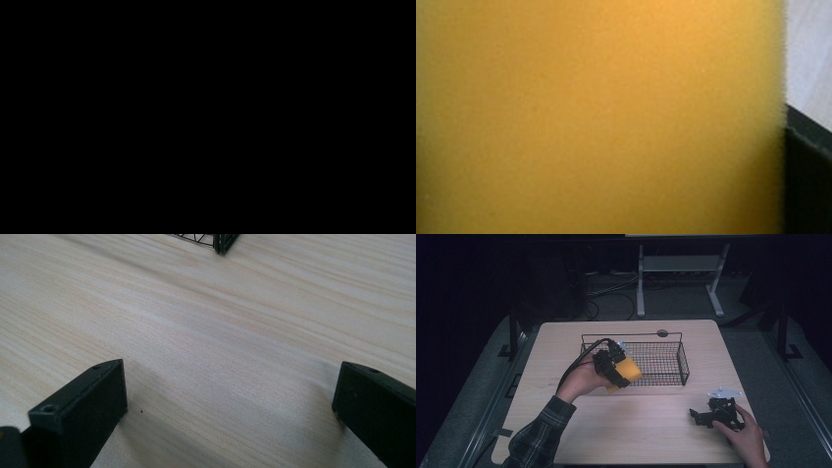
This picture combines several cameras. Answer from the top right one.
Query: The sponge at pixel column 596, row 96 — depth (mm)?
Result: The sponge at pixel column 596, row 96 sits 72 mm from the camera.
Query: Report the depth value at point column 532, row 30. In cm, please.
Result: Point column 532, row 30 sits 6.9 cm from the camera.
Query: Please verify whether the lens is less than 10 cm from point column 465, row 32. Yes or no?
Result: yes
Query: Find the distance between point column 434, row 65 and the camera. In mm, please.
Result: Along the camera's viewing axis, point column 434, row 65 is 67 mm out.
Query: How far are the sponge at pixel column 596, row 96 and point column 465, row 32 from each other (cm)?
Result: The vector from the sponge at pixel column 596, row 96 to point column 465, row 32 has a length of 2.5 cm.
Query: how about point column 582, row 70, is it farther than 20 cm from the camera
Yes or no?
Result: no
